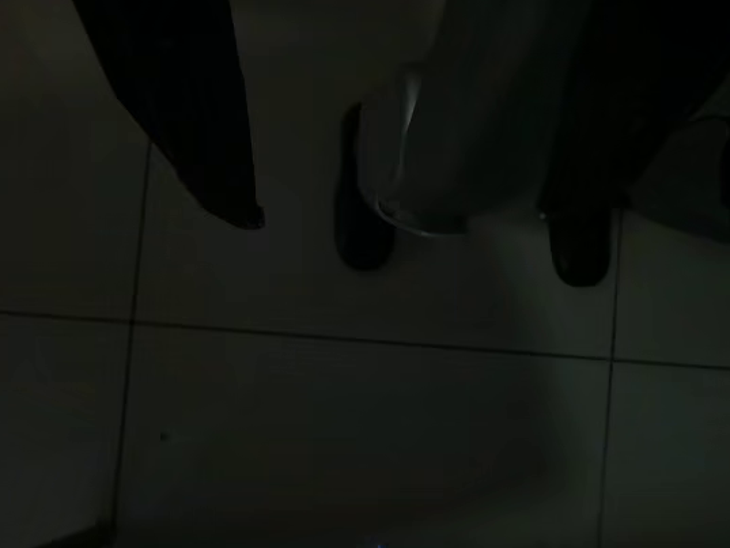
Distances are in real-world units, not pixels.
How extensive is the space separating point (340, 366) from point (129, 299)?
10.12 inches

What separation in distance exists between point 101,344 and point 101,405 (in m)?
0.07

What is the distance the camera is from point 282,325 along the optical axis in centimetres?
62.9

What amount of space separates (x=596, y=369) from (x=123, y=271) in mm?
583

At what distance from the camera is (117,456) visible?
608 millimetres

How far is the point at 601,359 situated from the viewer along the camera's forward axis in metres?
0.67

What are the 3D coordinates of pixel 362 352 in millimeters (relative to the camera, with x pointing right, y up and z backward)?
(-3, -94, -636)

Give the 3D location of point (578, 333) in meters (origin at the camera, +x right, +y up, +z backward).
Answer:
(0.264, -0.074, -0.664)

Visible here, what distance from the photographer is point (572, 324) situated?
2.177 ft

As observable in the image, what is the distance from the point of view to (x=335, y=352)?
2.079ft

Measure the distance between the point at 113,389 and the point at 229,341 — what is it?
0.14m

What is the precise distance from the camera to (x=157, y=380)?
0.61 meters

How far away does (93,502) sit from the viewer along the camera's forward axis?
1.973 ft

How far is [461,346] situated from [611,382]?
7.82 inches

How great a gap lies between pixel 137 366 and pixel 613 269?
1.920ft

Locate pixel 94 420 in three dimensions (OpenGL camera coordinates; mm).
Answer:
(-311, -169, -606)

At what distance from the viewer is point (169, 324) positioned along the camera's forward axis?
621mm

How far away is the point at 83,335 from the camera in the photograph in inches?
24.01
